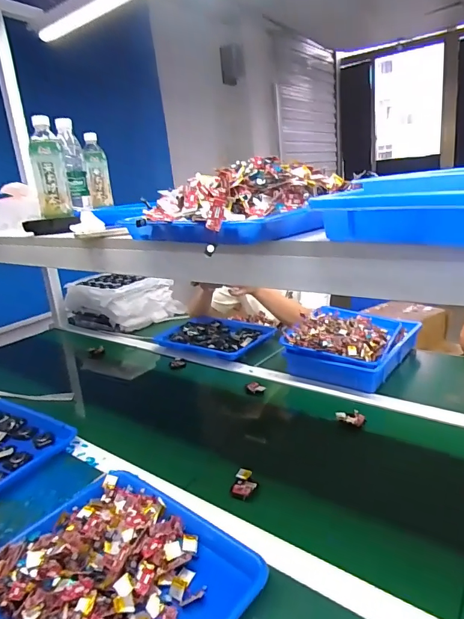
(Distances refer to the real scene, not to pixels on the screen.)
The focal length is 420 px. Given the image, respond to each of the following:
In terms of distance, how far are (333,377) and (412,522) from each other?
0.314m

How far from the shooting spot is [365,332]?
1.045 meters

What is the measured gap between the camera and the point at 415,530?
726 millimetres

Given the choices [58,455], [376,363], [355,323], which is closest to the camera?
[58,455]

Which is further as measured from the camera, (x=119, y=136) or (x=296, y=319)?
(x=119, y=136)

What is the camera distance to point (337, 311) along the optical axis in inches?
45.52

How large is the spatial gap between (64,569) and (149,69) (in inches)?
85.78

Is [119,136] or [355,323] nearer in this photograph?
[355,323]

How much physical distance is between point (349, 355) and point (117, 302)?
767 mm

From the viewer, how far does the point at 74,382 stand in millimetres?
1648

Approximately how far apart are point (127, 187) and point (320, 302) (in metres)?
1.048

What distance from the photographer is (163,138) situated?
2210 millimetres

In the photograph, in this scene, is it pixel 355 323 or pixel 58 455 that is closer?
pixel 58 455

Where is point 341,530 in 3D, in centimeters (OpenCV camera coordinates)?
(18.5, 37.5, 71.5)

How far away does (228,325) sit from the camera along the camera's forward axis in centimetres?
130.7

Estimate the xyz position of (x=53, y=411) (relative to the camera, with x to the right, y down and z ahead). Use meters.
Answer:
(-0.647, 0.368, 1.537)

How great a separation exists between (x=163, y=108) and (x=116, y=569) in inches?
87.61

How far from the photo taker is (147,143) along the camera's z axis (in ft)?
6.281

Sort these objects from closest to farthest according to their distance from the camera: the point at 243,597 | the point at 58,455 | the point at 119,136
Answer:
the point at 243,597
the point at 58,455
the point at 119,136

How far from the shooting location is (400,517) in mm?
735

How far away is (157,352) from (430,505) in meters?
0.796

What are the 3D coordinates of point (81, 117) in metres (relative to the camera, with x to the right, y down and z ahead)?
(-0.550, -0.703, 1.505)

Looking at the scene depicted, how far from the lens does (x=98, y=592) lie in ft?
1.625
